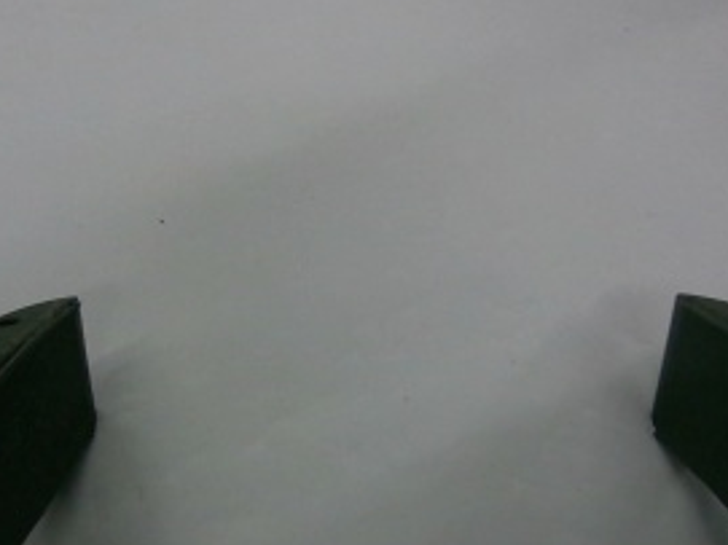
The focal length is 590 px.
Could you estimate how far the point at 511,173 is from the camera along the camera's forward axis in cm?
12.5

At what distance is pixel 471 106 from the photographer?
132mm

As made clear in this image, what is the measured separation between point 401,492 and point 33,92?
0.115 meters

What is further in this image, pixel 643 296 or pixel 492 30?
pixel 492 30

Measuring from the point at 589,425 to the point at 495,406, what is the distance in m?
0.017

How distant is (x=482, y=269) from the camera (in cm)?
11.5

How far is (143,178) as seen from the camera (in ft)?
0.386

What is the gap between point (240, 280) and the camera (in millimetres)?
112

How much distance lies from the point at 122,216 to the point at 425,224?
6.1cm

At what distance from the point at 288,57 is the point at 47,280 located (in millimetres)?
73

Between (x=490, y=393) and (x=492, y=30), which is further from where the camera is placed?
(x=492, y=30)

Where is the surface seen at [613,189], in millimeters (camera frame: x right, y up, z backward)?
(52, 17, -124)

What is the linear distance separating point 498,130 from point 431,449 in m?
0.070

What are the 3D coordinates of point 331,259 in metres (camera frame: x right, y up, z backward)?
(-0.006, 0.003, -0.113)

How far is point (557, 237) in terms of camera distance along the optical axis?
119 millimetres

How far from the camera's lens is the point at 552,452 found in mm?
104

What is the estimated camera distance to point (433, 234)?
117 millimetres

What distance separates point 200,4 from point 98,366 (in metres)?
0.092

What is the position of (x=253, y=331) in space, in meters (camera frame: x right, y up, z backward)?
(-0.021, -0.011, -0.108)

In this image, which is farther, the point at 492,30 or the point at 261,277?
the point at 492,30

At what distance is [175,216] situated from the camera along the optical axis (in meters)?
0.114
